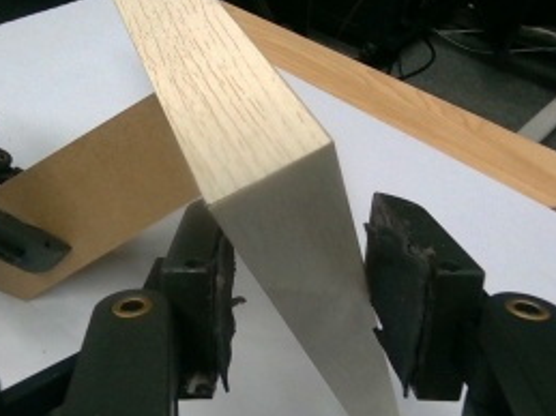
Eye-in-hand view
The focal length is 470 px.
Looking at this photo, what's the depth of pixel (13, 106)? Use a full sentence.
From the lens, pixel (13, 106) is about 0.383 m away.

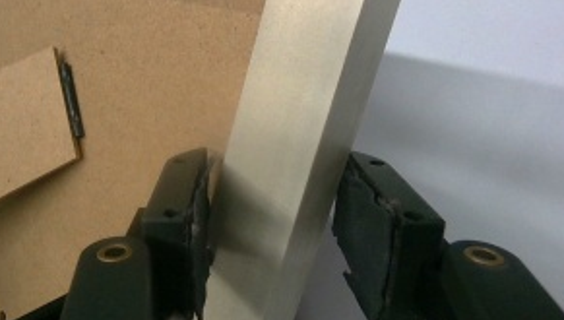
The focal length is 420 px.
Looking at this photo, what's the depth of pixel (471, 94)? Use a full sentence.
From the lens, pixel (471, 94) is about 0.192 m away.

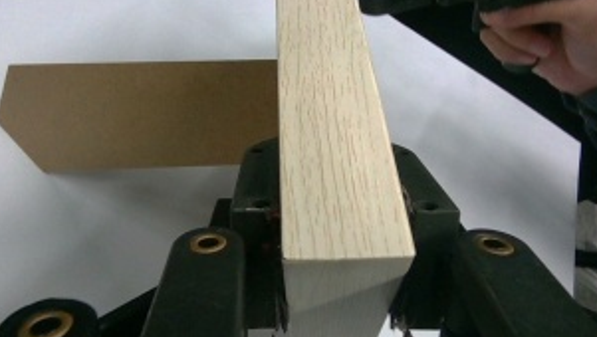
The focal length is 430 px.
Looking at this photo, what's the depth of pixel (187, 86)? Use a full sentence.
From the lens, pixel (187, 86) is about 0.223 m away.

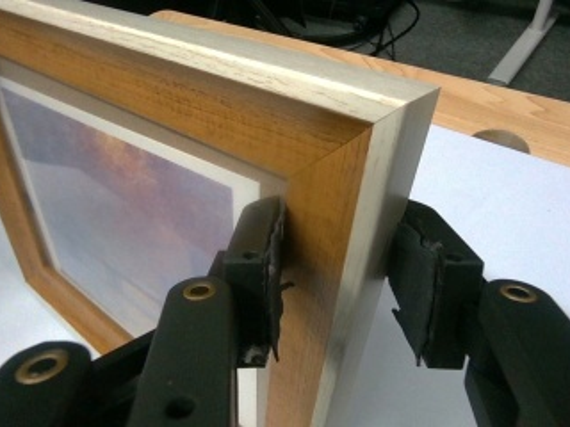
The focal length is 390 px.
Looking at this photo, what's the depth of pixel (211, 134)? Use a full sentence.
From the lens, pixel (211, 134) is about 0.102 m away.

